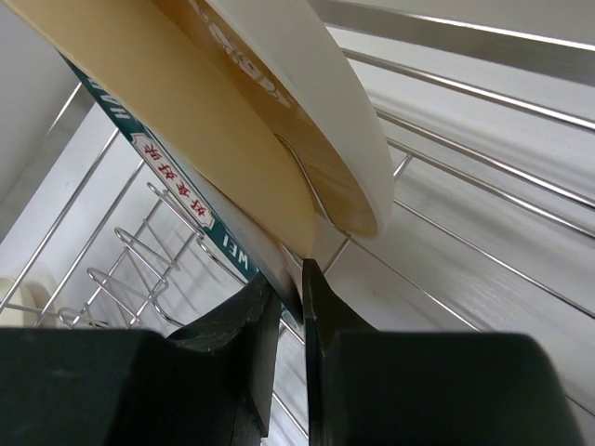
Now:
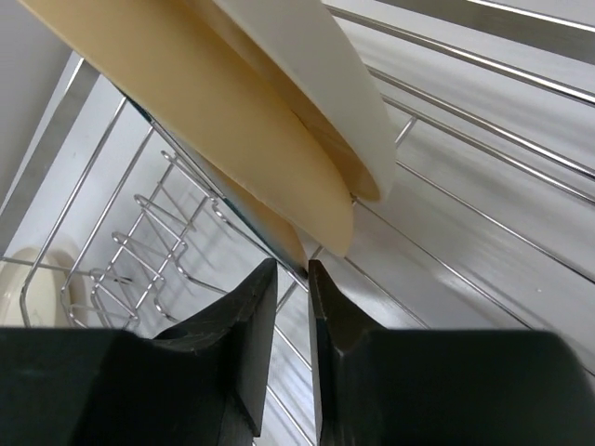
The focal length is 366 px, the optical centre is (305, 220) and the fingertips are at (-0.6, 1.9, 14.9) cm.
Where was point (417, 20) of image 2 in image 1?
[419, 55]
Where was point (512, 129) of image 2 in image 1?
[514, 164]
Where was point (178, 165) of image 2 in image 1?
[166, 201]
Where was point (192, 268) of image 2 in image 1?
[175, 312]
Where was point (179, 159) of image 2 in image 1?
[169, 195]
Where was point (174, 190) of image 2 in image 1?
[160, 229]
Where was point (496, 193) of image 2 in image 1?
[497, 234]
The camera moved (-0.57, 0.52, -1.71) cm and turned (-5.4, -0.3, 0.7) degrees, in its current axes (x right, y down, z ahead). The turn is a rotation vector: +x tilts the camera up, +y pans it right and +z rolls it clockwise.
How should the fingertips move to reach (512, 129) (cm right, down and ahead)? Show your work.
Same point in image 1: (514, 164)
Lens distortion: too large to triangulate
Depth ≈ 19.4 cm
Right of the camera = (x - centre x) × depth / focal length = (512 - 305) × 19.4 / 366 = 11.0 cm
Down from the camera = (y - centre y) × depth / focal length = (129 - 220) × 19.4 / 366 = -4.8 cm
Offset = (right, down, depth) - fingertips = (11.0, -4.8, 19.4) - (-0.6, 1.9, 14.9) = (11.6, -6.7, 4.5) cm
Between the fingers? no
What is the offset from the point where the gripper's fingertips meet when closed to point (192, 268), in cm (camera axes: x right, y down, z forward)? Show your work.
Same point in image 1: (175, 312)
Lens distortion: small, but the parallax is too slight for a reliable depth
Depth ≈ 30.6 cm
Right of the camera = (x - centre x) × depth / focal length = (192 - 305) × 30.6 / 366 = -9.4 cm
Down from the camera = (y - centre y) × depth / focal length = (268 - 220) × 30.6 / 366 = 4.0 cm
Offset = (right, down, depth) - fingertips = (-9.4, 4.0, 30.6) - (-0.6, 1.9, 14.9) = (-8.8, 2.1, 15.7) cm
Between the fingers? no
